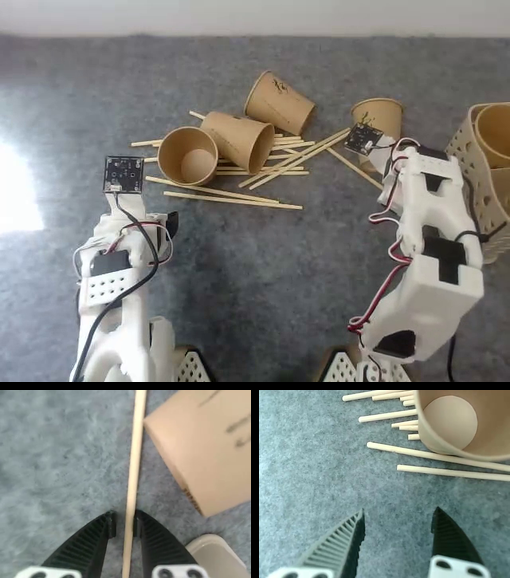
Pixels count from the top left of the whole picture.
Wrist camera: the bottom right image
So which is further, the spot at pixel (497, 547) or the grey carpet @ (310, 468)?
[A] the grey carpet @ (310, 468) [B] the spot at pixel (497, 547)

A

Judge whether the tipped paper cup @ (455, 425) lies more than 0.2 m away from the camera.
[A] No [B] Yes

A

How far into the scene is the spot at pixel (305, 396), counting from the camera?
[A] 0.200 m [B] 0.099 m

A

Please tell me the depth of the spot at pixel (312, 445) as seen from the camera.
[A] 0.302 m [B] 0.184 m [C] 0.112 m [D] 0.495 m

B

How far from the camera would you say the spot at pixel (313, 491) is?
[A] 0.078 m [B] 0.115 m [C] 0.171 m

C

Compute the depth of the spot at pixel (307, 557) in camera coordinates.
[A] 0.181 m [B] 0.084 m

B

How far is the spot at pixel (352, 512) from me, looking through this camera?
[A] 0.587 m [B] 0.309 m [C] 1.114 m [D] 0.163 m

D

